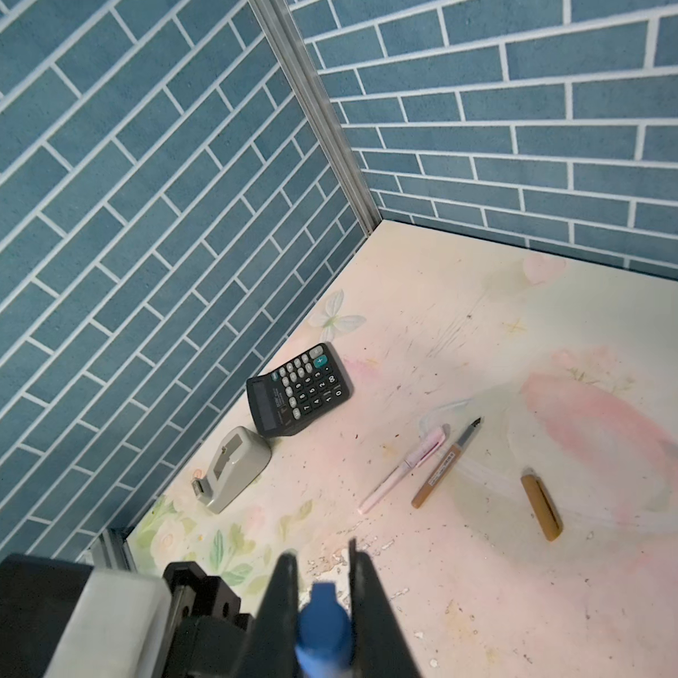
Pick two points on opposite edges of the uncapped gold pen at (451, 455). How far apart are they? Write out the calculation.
Physical size ≈ 12.5 cm
Endpoints: (412, 506), (481, 417)
Size in the image = √((481 − 412)² + (506 − 417)²) = 113 px
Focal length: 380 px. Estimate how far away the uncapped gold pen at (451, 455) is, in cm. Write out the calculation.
Depth = focal length × physical size / size in the image = 380 × 12.5 / 113 = 42.0 cm
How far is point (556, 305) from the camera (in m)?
0.478
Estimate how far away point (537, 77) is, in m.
0.377
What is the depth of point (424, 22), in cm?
41.1
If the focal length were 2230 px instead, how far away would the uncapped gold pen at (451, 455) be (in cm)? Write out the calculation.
Depth = focal length × physical size / size in the image = 2230 × 12.5 / 113 = 246.7 cm
